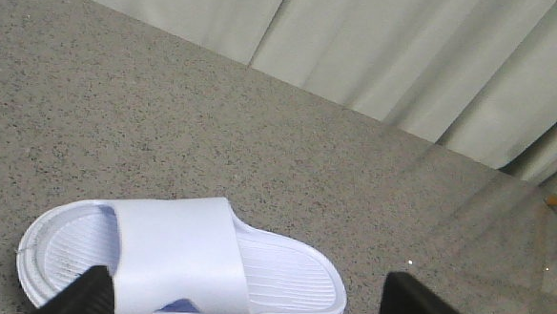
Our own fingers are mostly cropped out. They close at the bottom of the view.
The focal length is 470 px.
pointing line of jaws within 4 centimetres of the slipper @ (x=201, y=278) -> No.
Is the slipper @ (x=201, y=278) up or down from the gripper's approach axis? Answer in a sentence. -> To aim directly at the slipper @ (x=201, y=278), the end effector must shift, in its own frame, down.
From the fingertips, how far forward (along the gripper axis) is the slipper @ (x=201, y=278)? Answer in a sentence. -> The remaining forward travel before the fingers are even with the slipper @ (x=201, y=278) is 14.2 centimetres.
